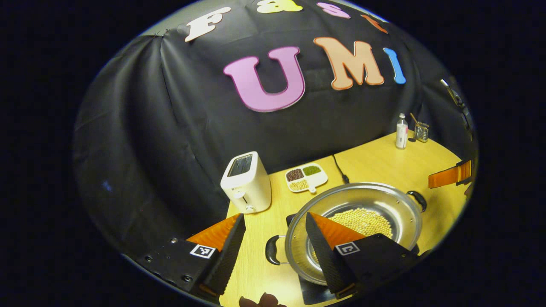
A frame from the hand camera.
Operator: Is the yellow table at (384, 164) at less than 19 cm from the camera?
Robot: No
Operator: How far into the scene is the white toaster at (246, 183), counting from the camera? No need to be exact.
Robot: In this image, the depth of the white toaster at (246, 183) is roughly 37 cm.
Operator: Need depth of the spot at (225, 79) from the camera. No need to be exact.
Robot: From where the picture was taken, the spot at (225, 79) is about 43 cm away.
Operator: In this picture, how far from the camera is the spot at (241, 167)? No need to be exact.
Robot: By my estimate, the spot at (241, 167) is 46 cm from the camera.
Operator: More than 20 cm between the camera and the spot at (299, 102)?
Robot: Yes
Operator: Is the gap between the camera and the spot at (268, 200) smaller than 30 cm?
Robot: No
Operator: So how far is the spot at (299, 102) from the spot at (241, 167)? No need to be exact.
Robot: distance from the spot at (299, 102) to the spot at (241, 167) is roughly 35 cm
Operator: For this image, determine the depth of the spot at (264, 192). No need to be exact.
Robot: In this image, the depth of the spot at (264, 192) is roughly 42 cm.
